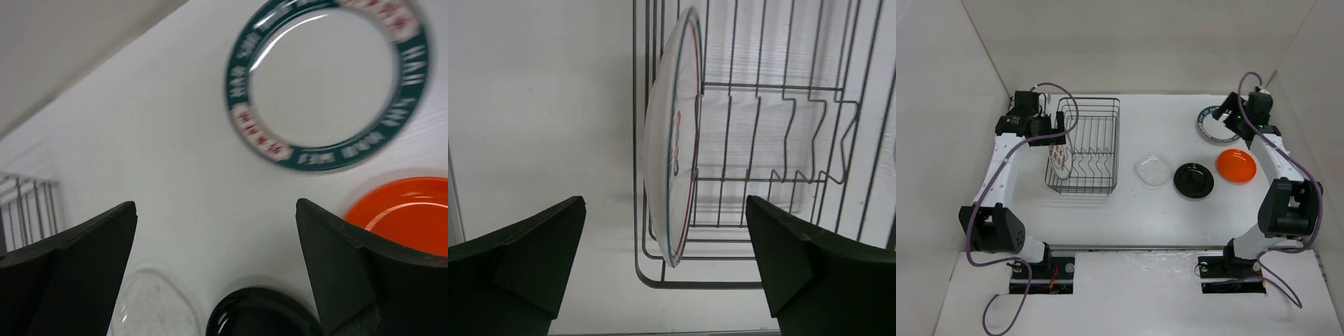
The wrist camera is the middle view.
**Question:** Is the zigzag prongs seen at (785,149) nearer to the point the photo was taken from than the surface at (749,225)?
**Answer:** no

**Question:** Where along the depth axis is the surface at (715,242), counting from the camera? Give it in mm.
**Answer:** About 369 mm from the camera.

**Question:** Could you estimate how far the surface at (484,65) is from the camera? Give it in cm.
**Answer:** It's roughly 30.4 cm from the lens.

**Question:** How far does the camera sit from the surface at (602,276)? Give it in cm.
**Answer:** The surface at (602,276) sits about 37.6 cm away.

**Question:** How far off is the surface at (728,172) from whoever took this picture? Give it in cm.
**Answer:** The surface at (728,172) sits about 34.6 cm away.

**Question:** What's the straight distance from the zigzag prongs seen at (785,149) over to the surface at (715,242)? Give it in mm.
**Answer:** Somewhere around 152 mm.

